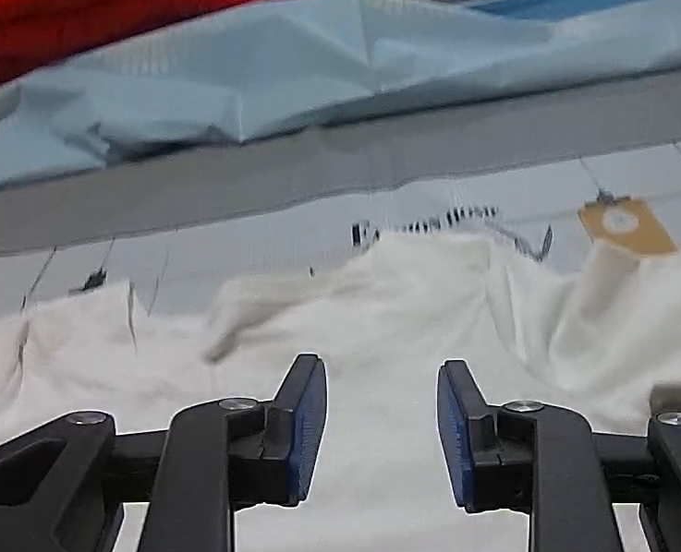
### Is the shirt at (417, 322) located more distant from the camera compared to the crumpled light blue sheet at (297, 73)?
No.

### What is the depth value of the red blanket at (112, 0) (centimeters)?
78.0 cm.

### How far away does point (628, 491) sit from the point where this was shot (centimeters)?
8.5 cm.

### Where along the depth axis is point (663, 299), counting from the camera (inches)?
17.2 in.

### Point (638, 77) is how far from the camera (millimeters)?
723 mm.

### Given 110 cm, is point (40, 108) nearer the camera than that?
Yes.

